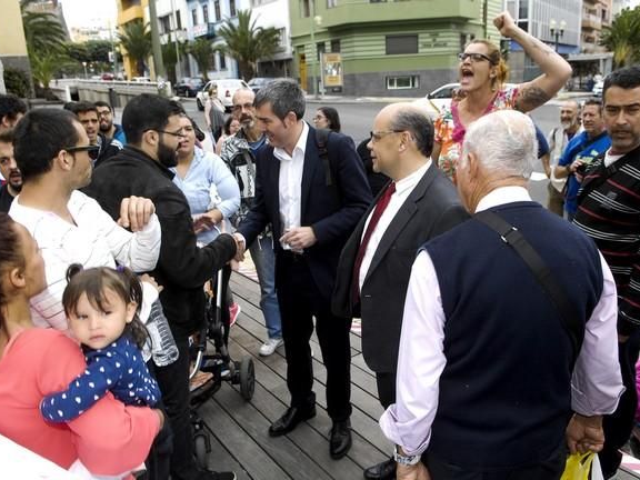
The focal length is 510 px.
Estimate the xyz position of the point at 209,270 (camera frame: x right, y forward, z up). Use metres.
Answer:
(-0.51, 2.40, -0.14)

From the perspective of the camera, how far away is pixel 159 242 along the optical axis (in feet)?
7.09

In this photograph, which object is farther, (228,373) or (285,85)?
(228,373)

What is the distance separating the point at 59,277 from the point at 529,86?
2.47 meters

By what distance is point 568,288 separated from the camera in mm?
1453

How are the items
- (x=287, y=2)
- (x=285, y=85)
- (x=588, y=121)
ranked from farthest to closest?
(x=287, y=2), (x=588, y=121), (x=285, y=85)

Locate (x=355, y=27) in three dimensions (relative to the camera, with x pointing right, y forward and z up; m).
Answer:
(2.27, 33.20, 13.76)

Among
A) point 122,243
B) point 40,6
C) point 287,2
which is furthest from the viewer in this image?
point 287,2

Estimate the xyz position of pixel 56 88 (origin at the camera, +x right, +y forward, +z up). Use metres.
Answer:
(-15.15, 29.97, 8.72)

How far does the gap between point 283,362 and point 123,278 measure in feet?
8.00

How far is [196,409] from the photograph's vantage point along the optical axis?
3.39 meters

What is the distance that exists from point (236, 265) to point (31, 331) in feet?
6.45

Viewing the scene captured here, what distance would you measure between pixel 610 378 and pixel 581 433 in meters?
0.29

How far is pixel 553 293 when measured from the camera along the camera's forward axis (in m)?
1.44

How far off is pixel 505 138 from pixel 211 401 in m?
2.76

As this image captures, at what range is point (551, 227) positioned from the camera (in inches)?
58.4

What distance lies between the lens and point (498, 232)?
1.45m

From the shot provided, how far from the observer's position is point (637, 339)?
93.9 inches

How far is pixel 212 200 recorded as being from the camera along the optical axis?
12.9 feet

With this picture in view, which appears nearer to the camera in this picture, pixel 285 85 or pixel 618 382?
pixel 618 382

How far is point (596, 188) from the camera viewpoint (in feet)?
7.98

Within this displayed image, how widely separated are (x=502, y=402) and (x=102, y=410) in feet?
3.80

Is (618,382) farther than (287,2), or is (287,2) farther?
(287,2)
